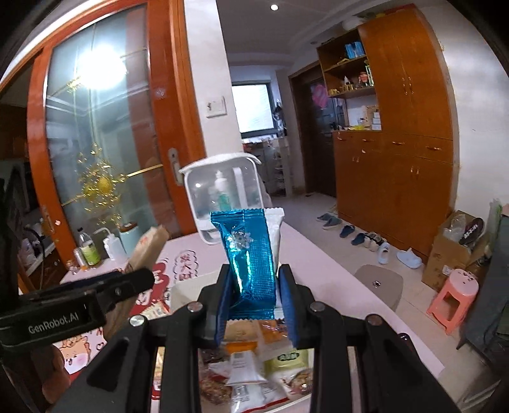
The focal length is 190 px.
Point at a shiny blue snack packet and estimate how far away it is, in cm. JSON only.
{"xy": [251, 250], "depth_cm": 11.8}
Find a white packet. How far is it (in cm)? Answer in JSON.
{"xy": [275, 229], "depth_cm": 12.7}
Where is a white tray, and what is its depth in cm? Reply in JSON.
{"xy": [181, 292], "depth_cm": 39.4}
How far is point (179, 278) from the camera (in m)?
0.55
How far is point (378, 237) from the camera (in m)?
1.60
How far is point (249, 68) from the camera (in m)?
2.53
